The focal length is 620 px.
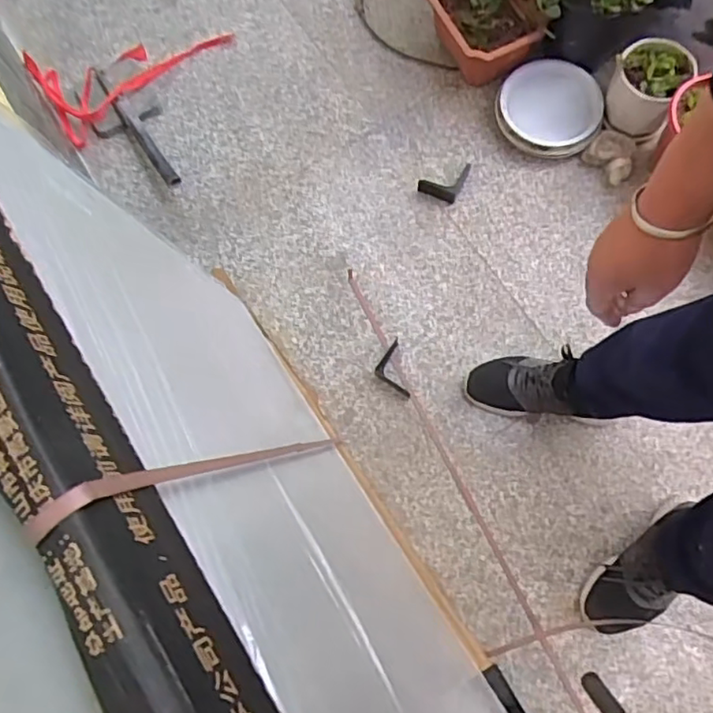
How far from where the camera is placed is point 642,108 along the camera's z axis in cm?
113.6

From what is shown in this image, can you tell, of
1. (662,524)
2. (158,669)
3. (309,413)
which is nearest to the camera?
(158,669)

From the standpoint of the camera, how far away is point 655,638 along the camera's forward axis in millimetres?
970

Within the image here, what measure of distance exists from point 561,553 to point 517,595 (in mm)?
100

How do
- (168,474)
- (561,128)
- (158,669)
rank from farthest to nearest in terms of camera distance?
(561,128), (168,474), (158,669)

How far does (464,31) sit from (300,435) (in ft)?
2.755

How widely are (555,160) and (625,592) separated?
78.3 cm

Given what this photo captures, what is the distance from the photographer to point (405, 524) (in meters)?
1.024

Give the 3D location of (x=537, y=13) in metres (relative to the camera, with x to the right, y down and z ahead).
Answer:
(0.335, -0.635, 1.151)

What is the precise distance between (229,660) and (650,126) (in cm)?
122.6

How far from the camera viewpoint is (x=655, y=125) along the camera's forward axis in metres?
1.169

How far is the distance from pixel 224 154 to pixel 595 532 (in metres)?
0.988

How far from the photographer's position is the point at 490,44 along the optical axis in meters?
1.223

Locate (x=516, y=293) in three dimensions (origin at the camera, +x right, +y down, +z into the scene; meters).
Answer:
(0.294, -0.115, 1.143)

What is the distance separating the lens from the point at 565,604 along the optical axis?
0.985m

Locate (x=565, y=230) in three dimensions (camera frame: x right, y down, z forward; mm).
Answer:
(394, -238, 1173)

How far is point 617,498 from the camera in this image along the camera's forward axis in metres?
1.033

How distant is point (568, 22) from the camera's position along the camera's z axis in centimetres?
112.6

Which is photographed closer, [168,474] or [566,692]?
[168,474]

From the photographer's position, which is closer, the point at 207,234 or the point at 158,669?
the point at 158,669

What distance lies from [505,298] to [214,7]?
91.4 centimetres

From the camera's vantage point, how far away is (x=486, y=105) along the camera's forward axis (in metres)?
1.265
